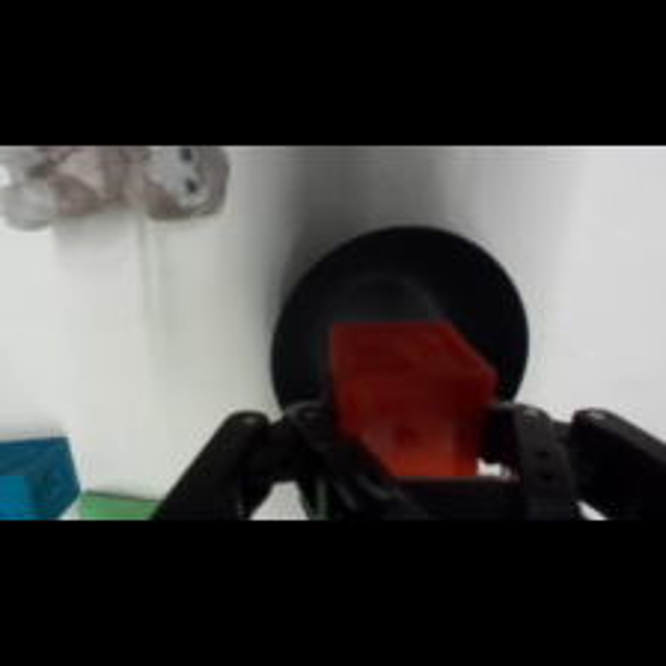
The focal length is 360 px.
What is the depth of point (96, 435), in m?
0.302
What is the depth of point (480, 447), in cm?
12.9
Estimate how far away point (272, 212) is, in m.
0.269
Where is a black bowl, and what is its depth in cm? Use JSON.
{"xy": [304, 319], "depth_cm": 26.3}
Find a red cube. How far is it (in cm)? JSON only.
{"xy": [405, 402], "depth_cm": 12.0}
